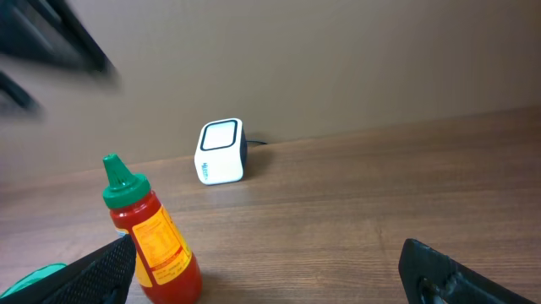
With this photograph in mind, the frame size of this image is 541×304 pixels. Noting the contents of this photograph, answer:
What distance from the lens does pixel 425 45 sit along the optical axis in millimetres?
511

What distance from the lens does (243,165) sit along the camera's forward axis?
20.27 inches

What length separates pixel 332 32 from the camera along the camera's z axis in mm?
519

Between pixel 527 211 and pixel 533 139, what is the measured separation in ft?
0.66

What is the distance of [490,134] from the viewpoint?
1.566 feet

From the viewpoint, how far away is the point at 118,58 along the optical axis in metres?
0.59

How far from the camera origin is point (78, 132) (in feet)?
2.28

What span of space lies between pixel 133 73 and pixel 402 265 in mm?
652

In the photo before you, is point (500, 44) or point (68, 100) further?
point (68, 100)

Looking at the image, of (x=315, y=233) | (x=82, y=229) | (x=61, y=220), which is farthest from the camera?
(x=61, y=220)

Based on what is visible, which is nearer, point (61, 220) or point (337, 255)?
point (337, 255)

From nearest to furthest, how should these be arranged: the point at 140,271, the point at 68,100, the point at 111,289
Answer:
the point at 111,289 < the point at 140,271 < the point at 68,100

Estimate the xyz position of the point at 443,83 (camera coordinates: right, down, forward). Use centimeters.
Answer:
(34.7, -13.4, 53.9)

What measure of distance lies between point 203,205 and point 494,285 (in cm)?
44.1

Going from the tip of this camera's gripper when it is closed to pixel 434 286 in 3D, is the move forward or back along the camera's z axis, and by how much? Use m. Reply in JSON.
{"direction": "back", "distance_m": 0.018}

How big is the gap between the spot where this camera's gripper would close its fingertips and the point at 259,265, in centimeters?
25.3

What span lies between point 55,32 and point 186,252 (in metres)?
0.21

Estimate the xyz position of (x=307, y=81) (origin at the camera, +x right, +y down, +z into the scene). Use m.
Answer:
(0.081, -0.144, 0.569)

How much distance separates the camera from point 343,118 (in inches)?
23.52

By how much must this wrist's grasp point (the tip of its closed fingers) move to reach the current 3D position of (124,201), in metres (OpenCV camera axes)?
(-0.121, 0.008, 0.136)

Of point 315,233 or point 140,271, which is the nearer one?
point 140,271

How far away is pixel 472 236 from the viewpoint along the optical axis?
300 mm

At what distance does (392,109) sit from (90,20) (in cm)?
65.4

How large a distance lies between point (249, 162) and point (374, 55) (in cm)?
32.7

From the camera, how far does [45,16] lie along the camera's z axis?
15.4 centimetres

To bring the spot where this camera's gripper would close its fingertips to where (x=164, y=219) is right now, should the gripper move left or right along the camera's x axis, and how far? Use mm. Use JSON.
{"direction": "left", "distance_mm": 97}

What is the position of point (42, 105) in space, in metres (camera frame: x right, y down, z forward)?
(-0.555, -0.111, 0.669)
